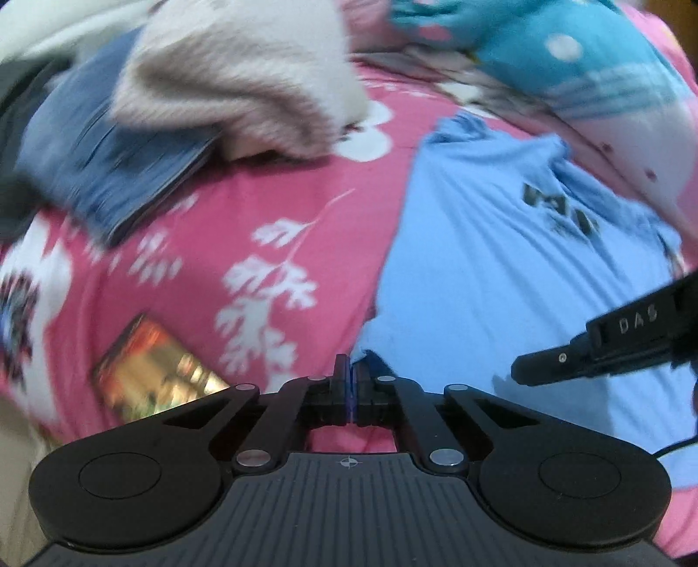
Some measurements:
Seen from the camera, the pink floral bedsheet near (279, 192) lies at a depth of 25.7 cm.
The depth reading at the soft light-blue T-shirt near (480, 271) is 23.5 cm.
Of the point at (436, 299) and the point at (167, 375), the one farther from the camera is the point at (436, 299).
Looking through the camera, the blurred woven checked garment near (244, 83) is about 18.6 cm away.
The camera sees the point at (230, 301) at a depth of 19.9 cm.
